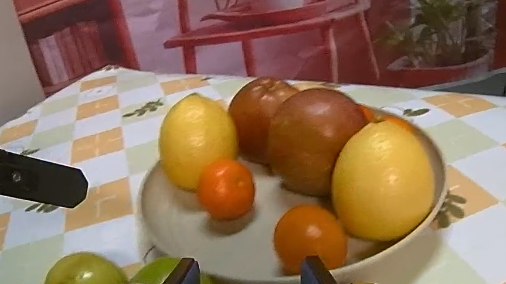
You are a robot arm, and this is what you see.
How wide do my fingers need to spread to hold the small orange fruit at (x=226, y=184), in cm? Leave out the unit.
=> 3.6
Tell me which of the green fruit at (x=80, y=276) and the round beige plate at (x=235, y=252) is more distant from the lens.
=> round beige plate
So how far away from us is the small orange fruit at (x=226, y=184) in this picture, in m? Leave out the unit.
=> 0.265
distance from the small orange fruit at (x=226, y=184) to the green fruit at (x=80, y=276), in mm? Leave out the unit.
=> 104
